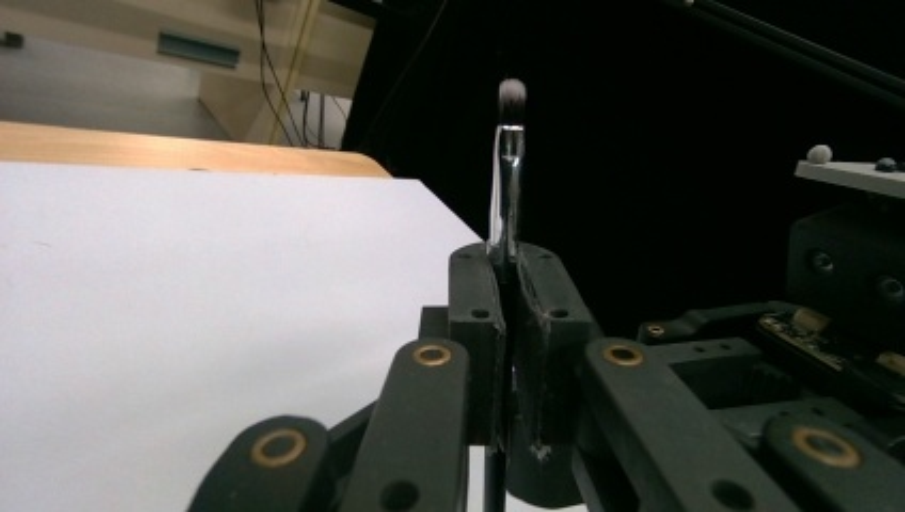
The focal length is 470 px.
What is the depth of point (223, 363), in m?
0.26
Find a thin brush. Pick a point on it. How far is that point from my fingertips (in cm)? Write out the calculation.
Where the fingertips would meet: pixel (492, 287), depth ≈ 11.4 cm
Thin brush: pixel (511, 126), depth ≈ 9.4 cm
Ahead = object depth − fingertip depth = 9.4 − 11.4 = -2.0 cm
Right of the fingertips ≈ 0.2 cm
Down from the fingertips ≈ -3.4 cm
Distance = √(ahead² + right² + down²) = √((-2.0)² + 0.2² + (-3.4)²) = 3.9 cm
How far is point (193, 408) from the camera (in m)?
0.23
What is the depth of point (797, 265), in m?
0.15
